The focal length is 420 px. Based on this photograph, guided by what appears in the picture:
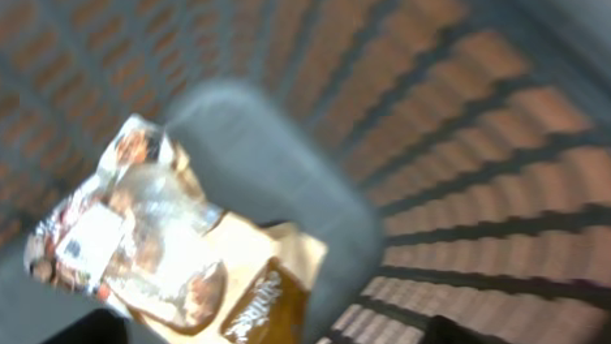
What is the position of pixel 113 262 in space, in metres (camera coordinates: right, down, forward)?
(-0.147, 0.070, 0.312)

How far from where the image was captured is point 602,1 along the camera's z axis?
15.0cm

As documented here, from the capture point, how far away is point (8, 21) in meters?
0.19

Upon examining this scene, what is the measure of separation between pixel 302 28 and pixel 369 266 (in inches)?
7.75

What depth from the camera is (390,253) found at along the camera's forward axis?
1.157 feet

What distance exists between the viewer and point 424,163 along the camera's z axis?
0.920 feet

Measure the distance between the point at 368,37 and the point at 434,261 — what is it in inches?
6.14

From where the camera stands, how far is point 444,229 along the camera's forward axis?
0.969 feet

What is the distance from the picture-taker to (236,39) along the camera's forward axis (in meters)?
0.32

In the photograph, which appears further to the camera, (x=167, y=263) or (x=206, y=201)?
(x=206, y=201)

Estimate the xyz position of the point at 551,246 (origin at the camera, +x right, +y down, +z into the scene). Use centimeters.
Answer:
(11.8, 3.6, 21.1)

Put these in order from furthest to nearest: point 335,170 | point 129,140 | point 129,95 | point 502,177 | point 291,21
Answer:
point 335,170 → point 129,140 → point 129,95 → point 291,21 → point 502,177

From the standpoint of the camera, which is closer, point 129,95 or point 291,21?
point 291,21

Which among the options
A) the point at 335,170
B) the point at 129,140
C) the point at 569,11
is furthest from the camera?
the point at 335,170

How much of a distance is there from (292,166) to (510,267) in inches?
7.83

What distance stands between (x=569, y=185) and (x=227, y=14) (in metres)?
0.23

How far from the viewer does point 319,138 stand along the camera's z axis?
0.36 m

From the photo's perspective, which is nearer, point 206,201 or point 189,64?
point 189,64

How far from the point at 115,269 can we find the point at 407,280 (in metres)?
0.22

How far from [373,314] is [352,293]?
45 millimetres

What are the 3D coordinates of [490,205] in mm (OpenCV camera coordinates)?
(106, 19, 252)

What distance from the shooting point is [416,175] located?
0.30m

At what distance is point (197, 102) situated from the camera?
1.203 feet
